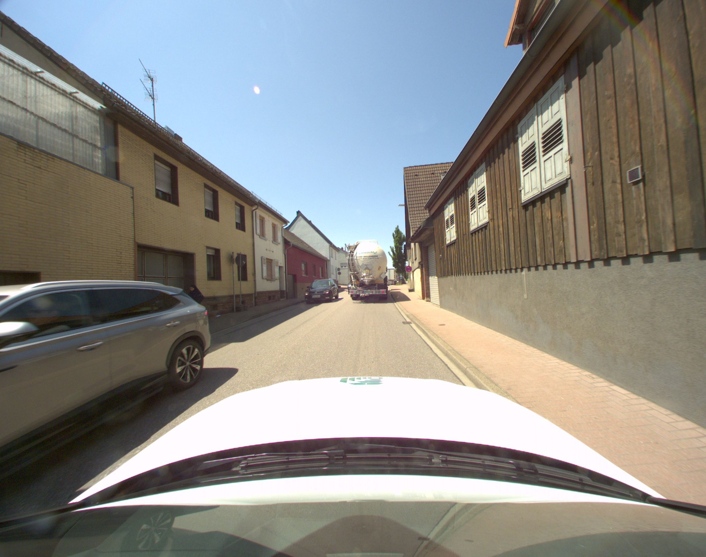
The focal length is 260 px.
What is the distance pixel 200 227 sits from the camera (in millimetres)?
11039

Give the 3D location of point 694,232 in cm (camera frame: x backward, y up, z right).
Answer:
(-218, 36, 277)

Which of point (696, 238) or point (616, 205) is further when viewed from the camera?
point (616, 205)

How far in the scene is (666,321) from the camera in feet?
8.12

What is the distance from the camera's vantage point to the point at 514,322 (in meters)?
5.20

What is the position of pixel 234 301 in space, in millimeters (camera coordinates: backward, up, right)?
(-13499, -1226, -6284)

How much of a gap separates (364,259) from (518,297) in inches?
440

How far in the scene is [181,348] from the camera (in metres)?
3.76

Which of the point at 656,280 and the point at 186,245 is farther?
the point at 186,245

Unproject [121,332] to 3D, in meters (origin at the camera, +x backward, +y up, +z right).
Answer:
(-2.94, -0.62, -2.64)

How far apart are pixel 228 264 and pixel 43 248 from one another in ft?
24.6

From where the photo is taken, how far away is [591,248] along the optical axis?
3.24 metres

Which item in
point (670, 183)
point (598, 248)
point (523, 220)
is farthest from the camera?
point (523, 220)

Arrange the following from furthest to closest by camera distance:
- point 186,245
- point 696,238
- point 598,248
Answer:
point 186,245
point 598,248
point 696,238

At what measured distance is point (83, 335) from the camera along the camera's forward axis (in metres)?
2.57

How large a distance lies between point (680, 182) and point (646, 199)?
0.98 feet

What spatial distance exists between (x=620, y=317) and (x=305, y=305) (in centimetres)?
1489

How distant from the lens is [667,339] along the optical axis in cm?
247

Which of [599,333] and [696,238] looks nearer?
[696,238]

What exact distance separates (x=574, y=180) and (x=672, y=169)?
1.10m

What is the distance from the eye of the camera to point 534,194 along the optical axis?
14.0 ft

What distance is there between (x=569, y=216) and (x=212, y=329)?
583 centimetres

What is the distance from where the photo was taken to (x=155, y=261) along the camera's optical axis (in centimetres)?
918
